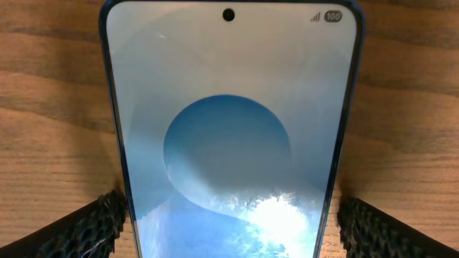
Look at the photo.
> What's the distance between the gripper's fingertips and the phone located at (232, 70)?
~2.3 in
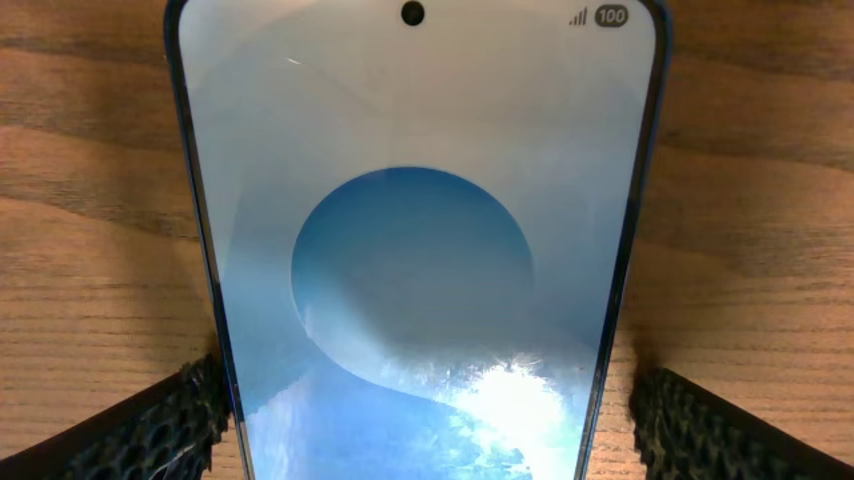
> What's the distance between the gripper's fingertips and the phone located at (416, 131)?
~2.3 in
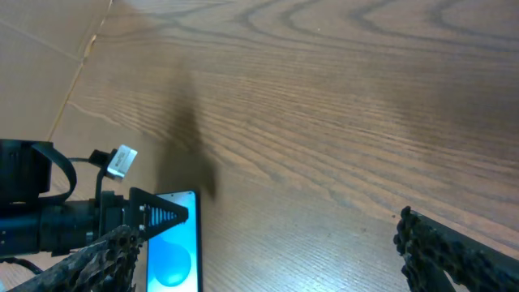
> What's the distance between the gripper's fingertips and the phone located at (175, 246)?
~12.9 in
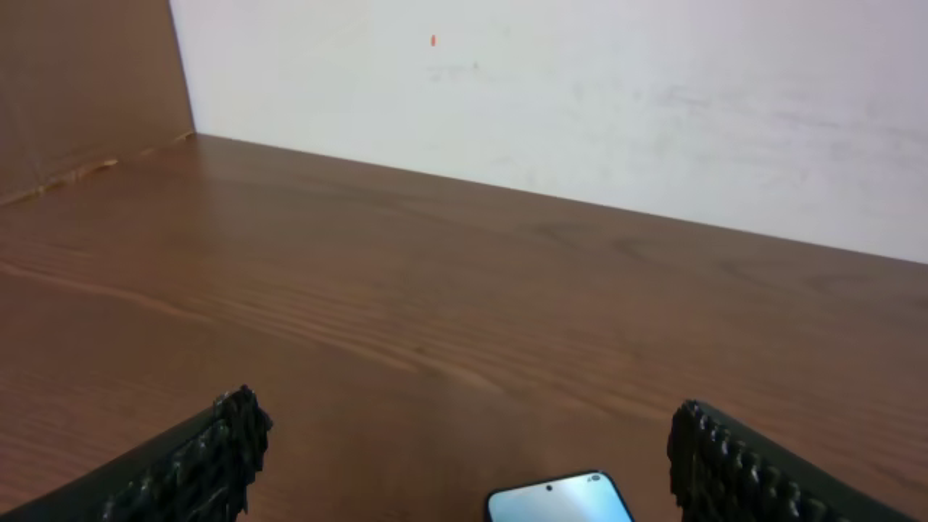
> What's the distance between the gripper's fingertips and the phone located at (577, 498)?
~7.4 in
